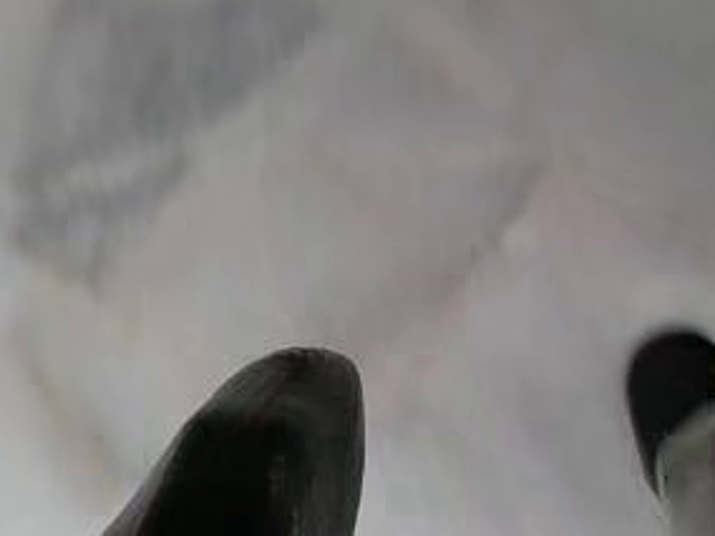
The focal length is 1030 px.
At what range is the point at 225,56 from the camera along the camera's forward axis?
0.73 m

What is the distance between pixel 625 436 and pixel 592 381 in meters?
0.04

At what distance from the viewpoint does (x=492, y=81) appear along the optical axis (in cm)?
68.8

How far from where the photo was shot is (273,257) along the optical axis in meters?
0.71

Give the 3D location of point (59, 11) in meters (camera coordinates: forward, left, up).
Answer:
(0.780, 0.213, 0.184)

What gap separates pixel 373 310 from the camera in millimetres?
693

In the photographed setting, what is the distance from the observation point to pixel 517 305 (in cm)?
67.4

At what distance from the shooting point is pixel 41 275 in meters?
0.75

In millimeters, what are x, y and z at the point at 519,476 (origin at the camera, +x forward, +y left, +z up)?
(666, -107, -138)

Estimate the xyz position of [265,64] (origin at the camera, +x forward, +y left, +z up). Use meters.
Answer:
(0.723, 0.061, 0.139)

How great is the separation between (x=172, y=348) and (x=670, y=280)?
0.34 m

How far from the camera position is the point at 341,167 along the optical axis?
2.313 feet

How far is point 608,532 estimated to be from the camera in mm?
652

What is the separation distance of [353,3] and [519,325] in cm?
24.7

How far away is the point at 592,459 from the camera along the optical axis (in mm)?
657

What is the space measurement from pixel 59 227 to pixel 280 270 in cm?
16.3

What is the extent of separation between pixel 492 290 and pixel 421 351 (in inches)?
2.43

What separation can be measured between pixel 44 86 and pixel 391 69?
0.833 feet
